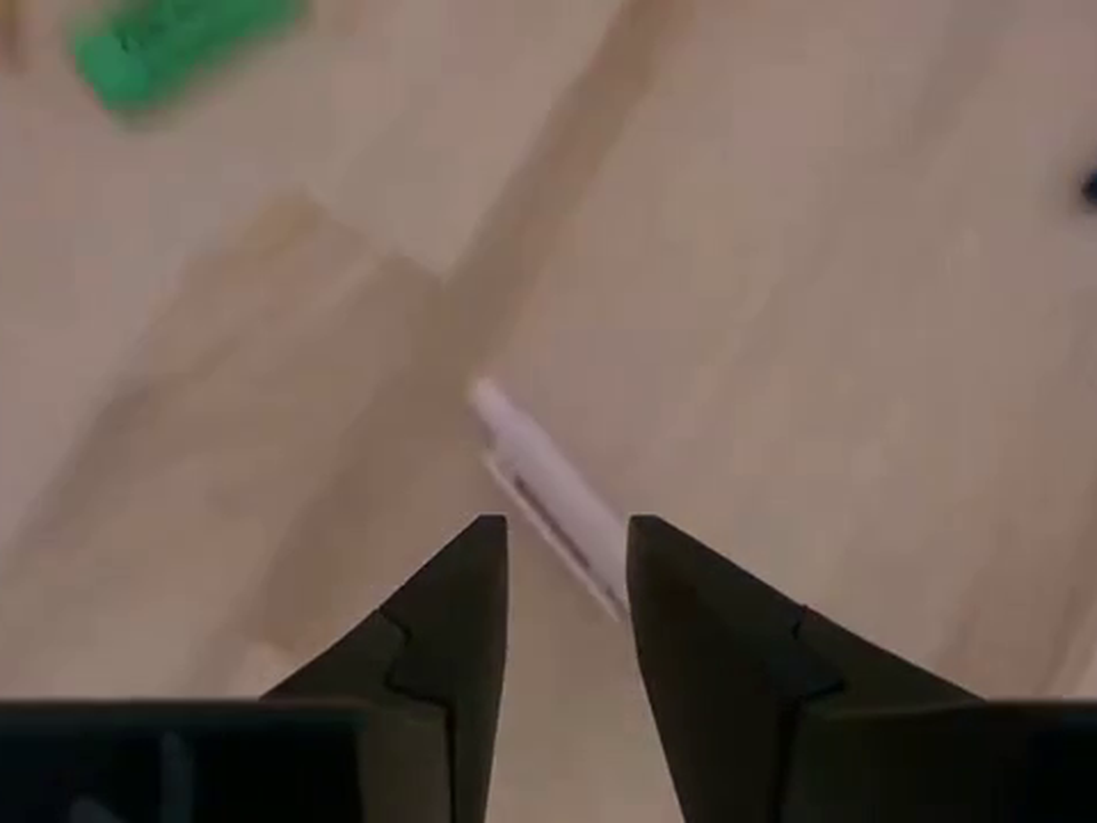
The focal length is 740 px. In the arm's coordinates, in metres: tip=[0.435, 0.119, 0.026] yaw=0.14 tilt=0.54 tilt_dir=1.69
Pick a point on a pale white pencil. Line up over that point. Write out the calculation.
Pale white pencil: pixel (549, 490)
Where the gripper would land: (564, 547)
Offset right in the picture ≈ -0.003 m
Offset up in the picture ≈ 0.010 m
Picture right, in the arm's axes = (cos(yaw), sin(yaw)) = (cos(0.14), sin(0.14)) = (0.990, 0.140)
Picture up, in the arm's axes = (-sin(yaw), cos(yaw)) = (-0.140, 0.990)
Move = offset right × picture right + offset up × picture up = -0.003 × (0.990, 0.140) + 0.010 × (-0.140, 0.990) = (-0.004, 0.009) m
Target = tip + move = (0.435, 0.119) + (-0.004, 0.009) = (0.431, 0.128) m
Length of the move = √((-0.004)² + 0.009²) = 0.010 m
Lined up before the move (within 0.02 m)? 0.010 < 0.02, so yes
